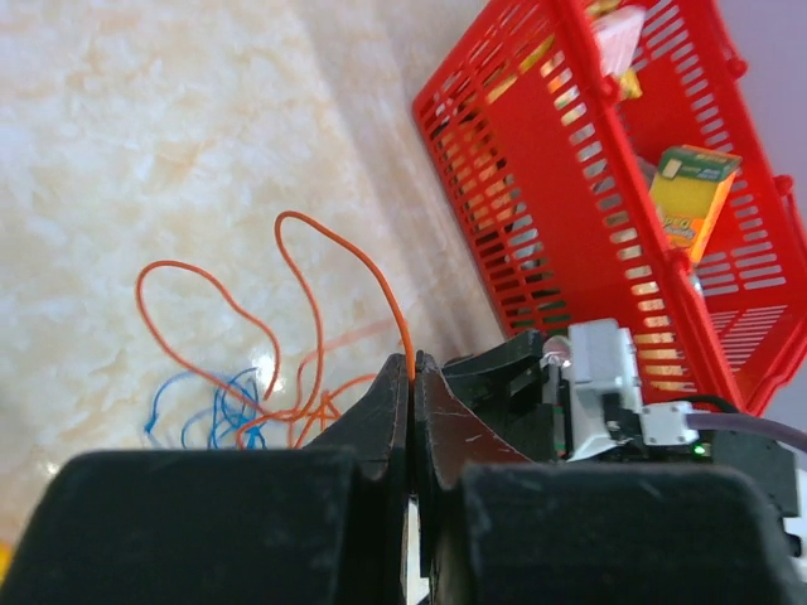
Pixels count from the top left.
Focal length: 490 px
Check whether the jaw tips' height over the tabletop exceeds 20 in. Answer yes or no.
no
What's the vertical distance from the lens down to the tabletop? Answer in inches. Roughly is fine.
roughly 17 in
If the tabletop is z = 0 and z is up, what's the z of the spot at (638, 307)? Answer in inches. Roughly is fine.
roughly 7 in
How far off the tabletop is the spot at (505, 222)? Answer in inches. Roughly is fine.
roughly 3 in
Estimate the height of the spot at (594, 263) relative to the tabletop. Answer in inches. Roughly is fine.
roughly 6 in
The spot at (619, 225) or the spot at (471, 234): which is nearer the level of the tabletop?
the spot at (471, 234)
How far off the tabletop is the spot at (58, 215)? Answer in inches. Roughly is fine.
roughly 0 in
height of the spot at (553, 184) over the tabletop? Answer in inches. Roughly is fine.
roughly 6 in
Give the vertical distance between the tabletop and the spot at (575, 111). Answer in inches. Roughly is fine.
roughly 8 in
